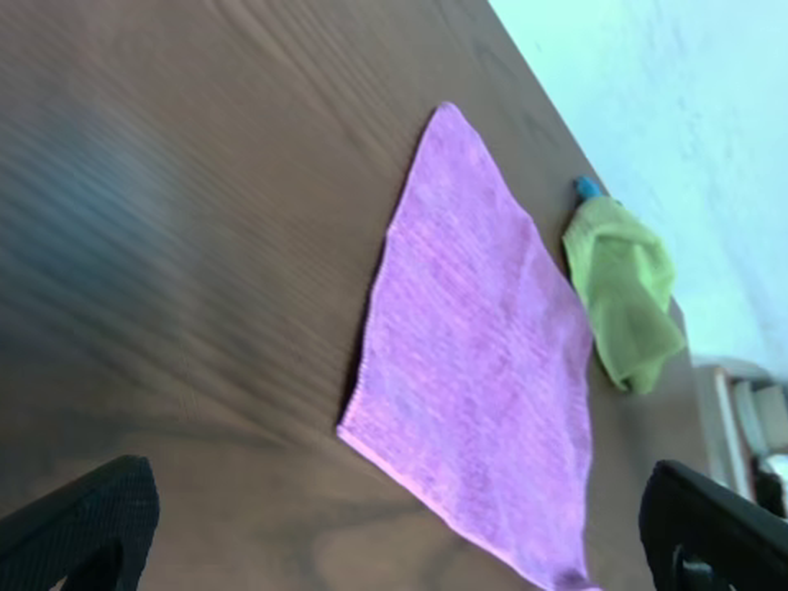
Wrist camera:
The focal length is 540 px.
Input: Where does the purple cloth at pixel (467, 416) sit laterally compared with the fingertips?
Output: right: 0.047 metres
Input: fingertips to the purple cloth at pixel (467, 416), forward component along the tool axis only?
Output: 0.198 metres
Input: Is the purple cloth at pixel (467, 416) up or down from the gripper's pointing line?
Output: down
